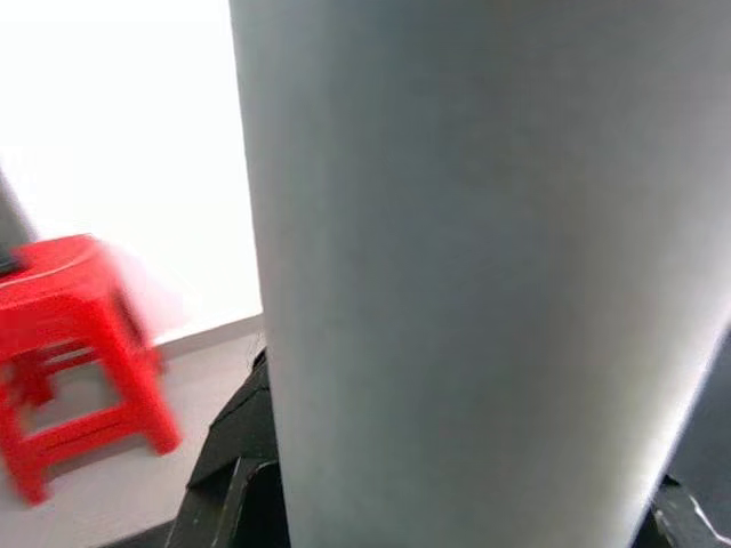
<question>Estimate depth: pixel (507,232). Say it as you would aloud.</question>
<answer>four centimetres</answer>
<question>Can you tell how far pixel (409,429) is from the camera? Say it as you would aloud.</question>
<answer>five centimetres</answer>
<question>does pixel (548,254) exceed 3.1 centimetres in distance from the camera
(yes/no)</question>
<answer>yes</answer>
<question>closer to camera: pixel (249,476) or pixel (651,104)?</question>
<answer>pixel (651,104)</answer>
<question>Estimate how far pixel (663,404) lies from pixel (426,489) in the physical scene. Say it as you would aloud.</question>
<answer>three centimetres</answer>
<question>What's the distance to pixel (426,489) from the camera position? Say it as you would aloud.</question>
<answer>five centimetres</answer>
